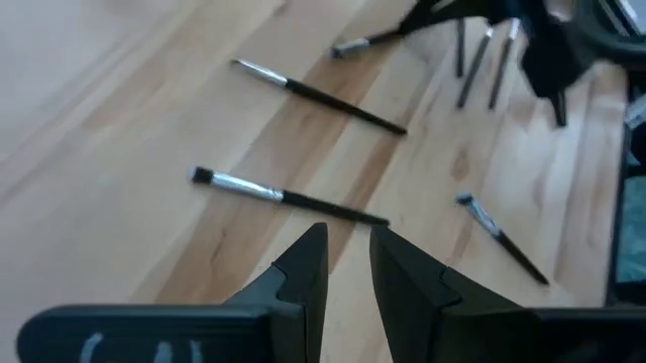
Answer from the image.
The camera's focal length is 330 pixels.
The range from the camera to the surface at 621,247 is 401mm.
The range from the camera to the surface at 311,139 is 218mm.
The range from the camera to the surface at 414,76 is 280mm.
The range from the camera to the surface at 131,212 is 160mm.
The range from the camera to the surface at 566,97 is 410mm.
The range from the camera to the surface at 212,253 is 175mm.
